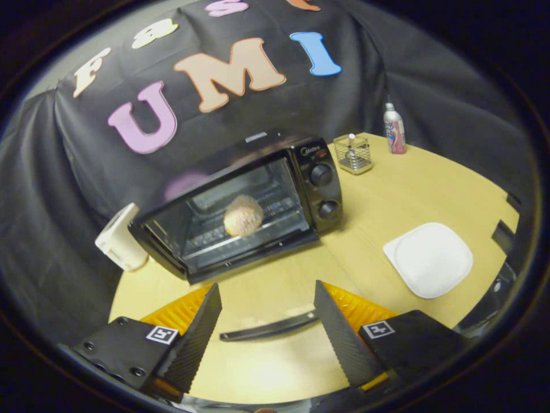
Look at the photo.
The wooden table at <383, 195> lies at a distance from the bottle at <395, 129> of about 29.5 centimetres.
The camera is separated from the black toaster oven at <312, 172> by 25.7 centimetres.
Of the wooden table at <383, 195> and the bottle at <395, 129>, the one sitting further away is the bottle.
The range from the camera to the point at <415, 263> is 21.5 centimetres.
